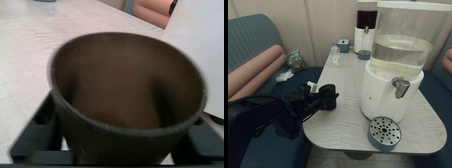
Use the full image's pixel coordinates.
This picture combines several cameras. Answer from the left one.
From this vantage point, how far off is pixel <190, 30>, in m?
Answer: 0.229
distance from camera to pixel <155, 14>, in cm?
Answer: 128.4
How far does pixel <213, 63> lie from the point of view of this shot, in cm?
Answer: 22.1
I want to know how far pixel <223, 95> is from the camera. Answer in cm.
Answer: 22.8
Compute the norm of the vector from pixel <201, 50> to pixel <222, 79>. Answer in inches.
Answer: 1.9
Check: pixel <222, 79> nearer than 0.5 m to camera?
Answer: Yes
